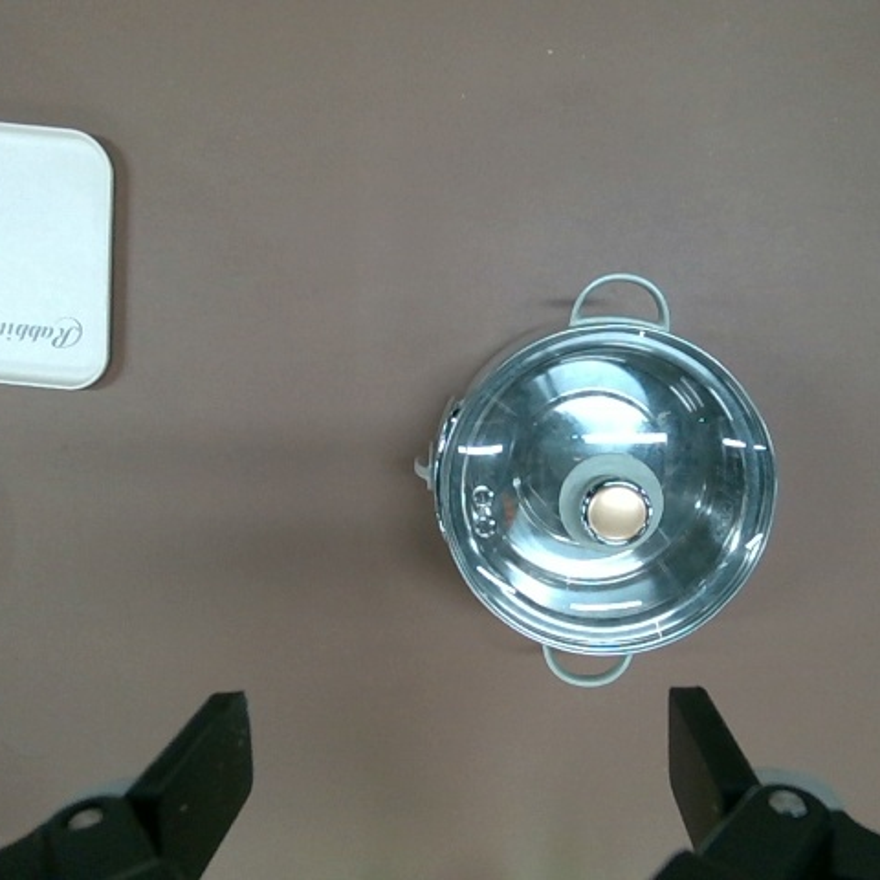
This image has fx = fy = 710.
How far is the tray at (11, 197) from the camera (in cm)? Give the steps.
True span: about 21.5 cm
Edge pixels: (9, 382), (15, 126)
Span in pixels = sqrt((15 - 9)^2 + (382 - 126)^2) = 256 px
Distance from the camera = focal length * true span / span in pixels = 710 * 21.5 / 256 = 59.6 cm
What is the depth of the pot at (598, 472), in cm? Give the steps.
True span: about 23.9 cm
Edge pixels: (473, 592), (736, 381)
Span in pixels = sqrt((736 - 473)^2 + (592 - 381)^2) = 337 px
Distance from the camera = focal length * true span / span in pixels = 710 * 23.9 / 337 = 50.4 cm
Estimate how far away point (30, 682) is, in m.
0.66
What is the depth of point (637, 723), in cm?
65.7
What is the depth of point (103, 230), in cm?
59.9
